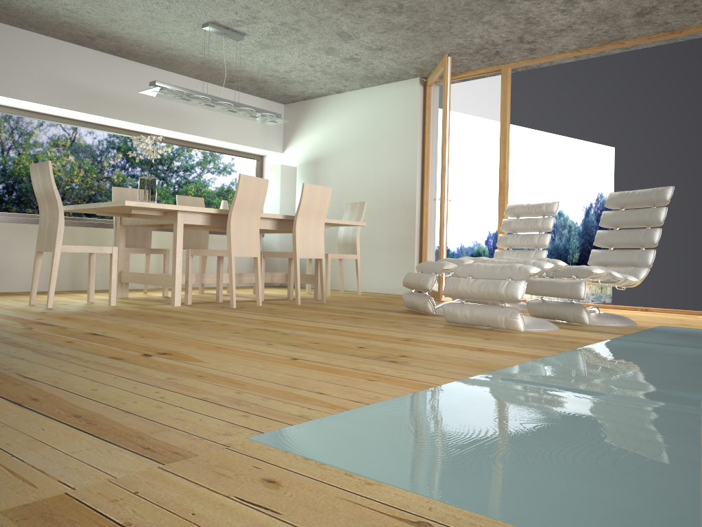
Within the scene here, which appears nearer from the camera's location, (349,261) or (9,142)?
(9,142)

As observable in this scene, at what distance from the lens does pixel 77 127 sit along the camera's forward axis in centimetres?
651

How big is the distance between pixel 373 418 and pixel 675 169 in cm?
475

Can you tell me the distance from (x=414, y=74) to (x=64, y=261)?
4.14m

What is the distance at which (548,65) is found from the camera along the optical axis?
19.8 feet

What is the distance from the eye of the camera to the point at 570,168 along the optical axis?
585cm

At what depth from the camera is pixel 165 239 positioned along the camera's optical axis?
6852 millimetres

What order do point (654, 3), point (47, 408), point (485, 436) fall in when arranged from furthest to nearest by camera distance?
point (654, 3), point (47, 408), point (485, 436)

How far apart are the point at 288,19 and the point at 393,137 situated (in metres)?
2.17

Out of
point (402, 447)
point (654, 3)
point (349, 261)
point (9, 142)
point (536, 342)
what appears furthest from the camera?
point (349, 261)

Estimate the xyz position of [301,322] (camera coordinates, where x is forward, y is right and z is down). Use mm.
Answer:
(3749, -302, 474)

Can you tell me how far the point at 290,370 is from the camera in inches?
85.4

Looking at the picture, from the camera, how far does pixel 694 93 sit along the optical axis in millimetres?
5189

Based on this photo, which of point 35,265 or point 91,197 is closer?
point 35,265

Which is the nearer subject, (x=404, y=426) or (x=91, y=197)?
(x=404, y=426)

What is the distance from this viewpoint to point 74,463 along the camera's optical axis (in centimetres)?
116

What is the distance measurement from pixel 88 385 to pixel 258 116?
4.34 metres

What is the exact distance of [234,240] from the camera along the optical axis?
4.64 m

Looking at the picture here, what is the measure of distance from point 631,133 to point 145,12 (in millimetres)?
4411

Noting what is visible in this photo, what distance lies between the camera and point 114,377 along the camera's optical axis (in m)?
1.96

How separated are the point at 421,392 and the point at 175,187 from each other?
6.17m

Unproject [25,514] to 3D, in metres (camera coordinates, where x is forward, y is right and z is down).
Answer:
(0.94, -0.50, 0.41)

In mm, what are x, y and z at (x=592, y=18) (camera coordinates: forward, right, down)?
(5070, 2016, -1887)
